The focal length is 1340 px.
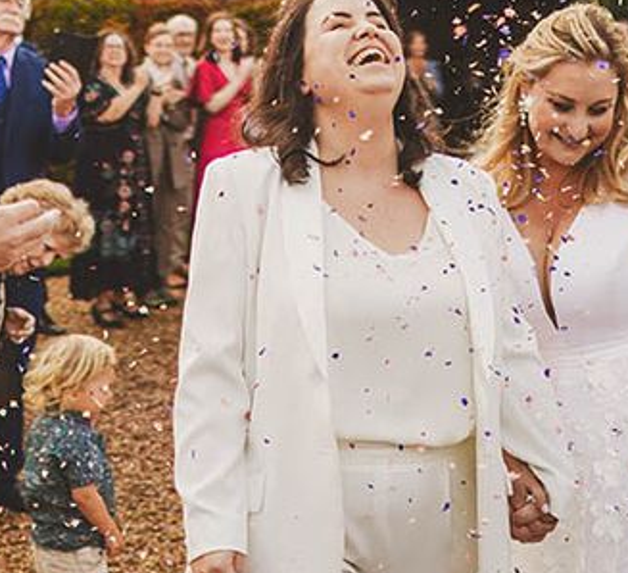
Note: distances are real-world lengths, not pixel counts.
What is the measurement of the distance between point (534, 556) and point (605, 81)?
1.08 meters

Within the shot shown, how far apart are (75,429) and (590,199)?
1.94 metres

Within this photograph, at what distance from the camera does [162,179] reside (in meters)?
11.0

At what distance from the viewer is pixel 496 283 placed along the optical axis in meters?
2.70

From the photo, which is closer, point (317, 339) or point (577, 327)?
point (317, 339)

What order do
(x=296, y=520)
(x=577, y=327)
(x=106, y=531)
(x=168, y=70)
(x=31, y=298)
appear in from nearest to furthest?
1. (x=296, y=520)
2. (x=577, y=327)
3. (x=106, y=531)
4. (x=31, y=298)
5. (x=168, y=70)

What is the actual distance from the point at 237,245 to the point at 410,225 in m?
0.37

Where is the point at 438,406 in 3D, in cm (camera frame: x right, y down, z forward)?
(24, 23, 253)

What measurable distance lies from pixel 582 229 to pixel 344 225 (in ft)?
2.41

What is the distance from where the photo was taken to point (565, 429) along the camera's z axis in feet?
9.79

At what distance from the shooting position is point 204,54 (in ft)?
37.5

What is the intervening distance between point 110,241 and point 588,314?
24.3 ft

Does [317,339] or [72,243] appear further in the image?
[72,243]

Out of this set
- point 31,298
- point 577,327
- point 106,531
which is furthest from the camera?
point 31,298

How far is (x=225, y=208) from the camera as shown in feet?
8.43

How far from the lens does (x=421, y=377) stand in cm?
253

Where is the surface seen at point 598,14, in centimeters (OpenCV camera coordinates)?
(67, -64, 312)

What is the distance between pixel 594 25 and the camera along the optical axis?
309cm

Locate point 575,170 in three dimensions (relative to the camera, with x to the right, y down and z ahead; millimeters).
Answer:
(622, -277, 3181)

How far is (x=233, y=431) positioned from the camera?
249 centimetres

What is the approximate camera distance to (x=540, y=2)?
13.2ft

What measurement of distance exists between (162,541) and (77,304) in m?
5.30

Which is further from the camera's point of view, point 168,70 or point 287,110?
point 168,70
